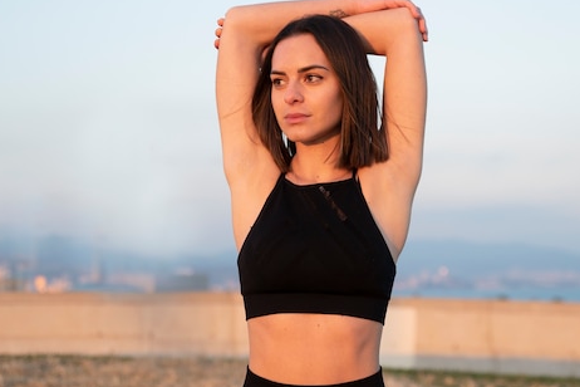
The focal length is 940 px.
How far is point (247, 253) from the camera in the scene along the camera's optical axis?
282 cm

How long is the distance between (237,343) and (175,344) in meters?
0.81

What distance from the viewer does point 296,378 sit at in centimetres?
271

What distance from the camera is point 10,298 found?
39.4 ft

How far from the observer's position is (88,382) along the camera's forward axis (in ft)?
29.0

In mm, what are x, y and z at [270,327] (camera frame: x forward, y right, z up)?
(2757, -57, -391)

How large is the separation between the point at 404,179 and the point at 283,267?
1.80ft

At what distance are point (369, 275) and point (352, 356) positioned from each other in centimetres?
24

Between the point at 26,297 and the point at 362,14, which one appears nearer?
the point at 362,14

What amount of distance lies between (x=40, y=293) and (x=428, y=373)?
5057 millimetres

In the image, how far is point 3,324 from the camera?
11902 mm

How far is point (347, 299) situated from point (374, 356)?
216 mm

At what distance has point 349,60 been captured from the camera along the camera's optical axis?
9.71ft

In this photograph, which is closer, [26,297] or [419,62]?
[419,62]

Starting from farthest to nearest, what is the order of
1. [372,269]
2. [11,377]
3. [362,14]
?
[11,377] → [362,14] → [372,269]

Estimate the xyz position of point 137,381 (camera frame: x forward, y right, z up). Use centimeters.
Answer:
(902, -145, -179)

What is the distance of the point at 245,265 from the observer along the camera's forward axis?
282 centimetres

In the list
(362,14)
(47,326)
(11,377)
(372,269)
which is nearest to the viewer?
(372,269)

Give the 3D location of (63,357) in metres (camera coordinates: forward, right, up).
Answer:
(11.08, -2.65, -1.91)

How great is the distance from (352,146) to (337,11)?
0.57m

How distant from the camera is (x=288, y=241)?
9.04 ft

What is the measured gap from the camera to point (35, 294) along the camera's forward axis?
12.1 metres

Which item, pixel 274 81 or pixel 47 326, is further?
pixel 47 326
